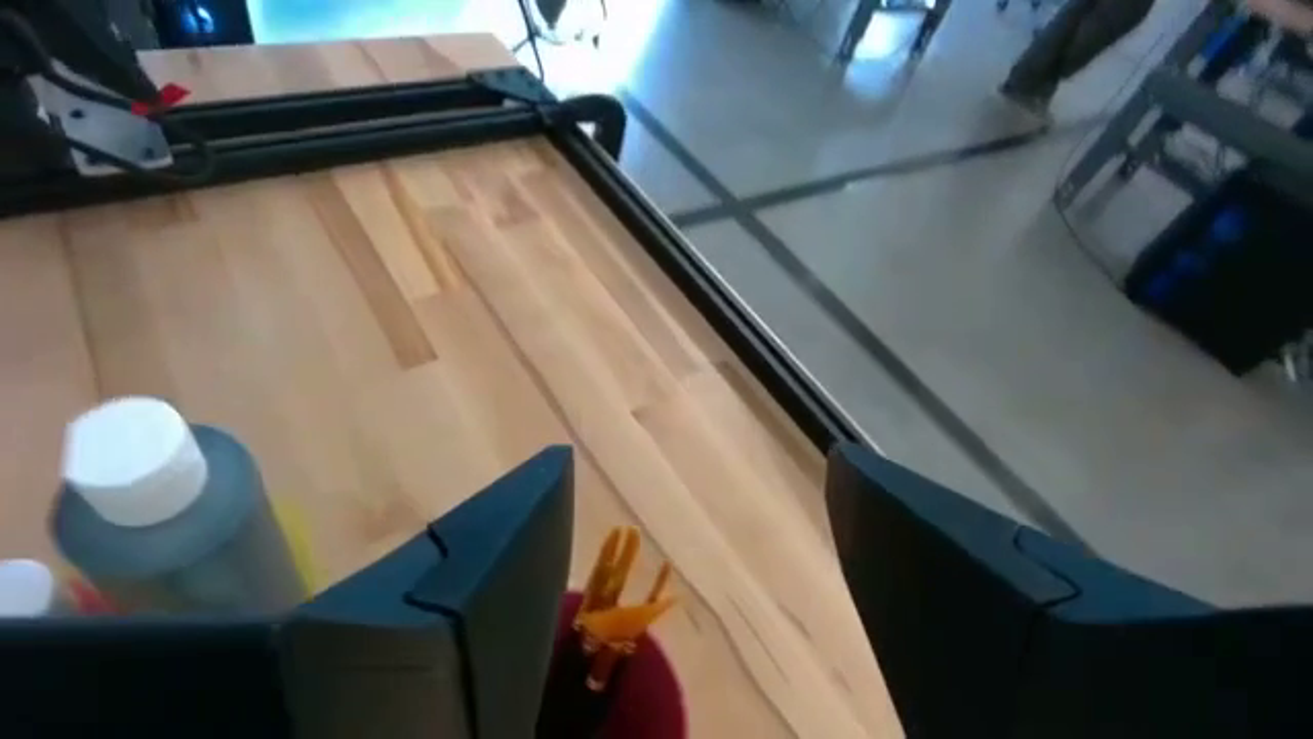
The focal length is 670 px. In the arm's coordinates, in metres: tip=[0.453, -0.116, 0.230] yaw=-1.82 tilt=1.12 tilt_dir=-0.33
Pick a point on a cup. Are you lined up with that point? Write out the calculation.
Cup: pixel (614, 688)
Going straight down, the gripper lands at: (612, 712)
Gap right in the image ≈ 0.000 m
Gap up in the image ≈ 0.006 m
Image right, in the arm's axes = (cos(yaw), sin(yaw)) = (cos(-1.82), sin(-1.82)) = (-0.247, -0.969)
Image up, in the arm's axes = (-sin(yaw), cos(yaw)) = (0.969, -0.247)
Move = gap right × image right + gap up × image up = 0.000 × (-0.247, -0.969) + 0.006 × (0.969, -0.247) = (0.006, -0.001) m
Target = tip + move = (0.453, -0.116) + (0.006, -0.001) = (0.459, -0.117) m
Length of the move = √(0.006² + (-0.001)²) = 0.006 m
Lined up (within 0.02 m)? 0.006 < 0.02, so yes
